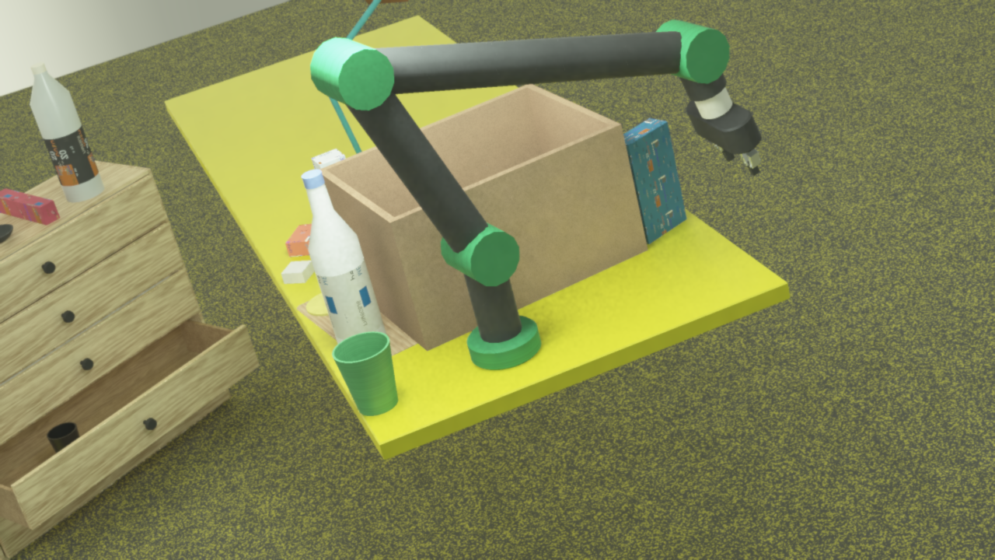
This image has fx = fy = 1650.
Query: How long is the cup from one end to the other?
(A) 0.22 metres
(B) 0.12 metres
Result: B
Query: Roughly how long would you say the box located at (655, 177) is?
(A) 0.19 metres
(B) 0.09 metres
(C) 0.06 metres
(D) 0.13 metres
Result: A
Query: Teleop here, how wide is the cup so I can set the jaws?
(A) 0.07 metres
(B) 0.18 metres
(C) 0.05 metres
(D) 0.11 metres
Result: A
Query: Judging from the image, how far is the box located at (655, 177) from the block located at (298, 272)?
(A) 2.99 metres
(B) 0.64 metres
(C) 6.47 metres
(D) 1.38 metres
Result: B
